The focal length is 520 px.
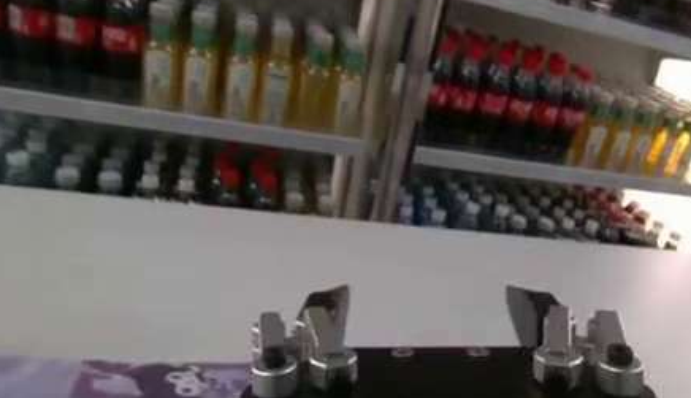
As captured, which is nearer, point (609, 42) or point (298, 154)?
point (298, 154)

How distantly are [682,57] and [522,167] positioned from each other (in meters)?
0.732

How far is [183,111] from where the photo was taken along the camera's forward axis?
103.4 centimetres

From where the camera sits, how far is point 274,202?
44.49 inches

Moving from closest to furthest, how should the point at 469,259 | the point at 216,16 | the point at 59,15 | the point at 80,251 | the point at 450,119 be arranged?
the point at 80,251, the point at 469,259, the point at 59,15, the point at 216,16, the point at 450,119

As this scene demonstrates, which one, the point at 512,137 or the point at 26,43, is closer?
the point at 26,43

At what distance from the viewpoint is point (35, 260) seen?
1.379 ft

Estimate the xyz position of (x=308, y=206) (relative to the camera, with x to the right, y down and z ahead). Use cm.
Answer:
(-8.0, 1.6, 118.9)

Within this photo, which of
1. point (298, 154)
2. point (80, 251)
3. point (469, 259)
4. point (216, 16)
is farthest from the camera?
point (298, 154)

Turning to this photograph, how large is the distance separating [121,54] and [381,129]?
49.2 centimetres

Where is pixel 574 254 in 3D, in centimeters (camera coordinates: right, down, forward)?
(27.9, 6.8, 61.4)

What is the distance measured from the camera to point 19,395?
1.022 ft

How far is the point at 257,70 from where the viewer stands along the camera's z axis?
3.415 feet

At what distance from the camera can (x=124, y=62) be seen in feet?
3.229

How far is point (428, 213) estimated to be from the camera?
1241mm

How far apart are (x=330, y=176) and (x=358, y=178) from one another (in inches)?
8.30

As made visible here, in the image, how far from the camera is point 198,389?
1.098ft

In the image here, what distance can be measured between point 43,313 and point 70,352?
0.046 meters

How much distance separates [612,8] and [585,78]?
171 mm

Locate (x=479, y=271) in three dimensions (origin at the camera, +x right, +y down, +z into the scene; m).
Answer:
(0.139, 0.075, 0.533)

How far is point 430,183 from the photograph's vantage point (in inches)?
54.37

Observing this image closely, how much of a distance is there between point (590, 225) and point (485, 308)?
0.971 meters

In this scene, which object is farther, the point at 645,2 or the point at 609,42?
the point at 609,42
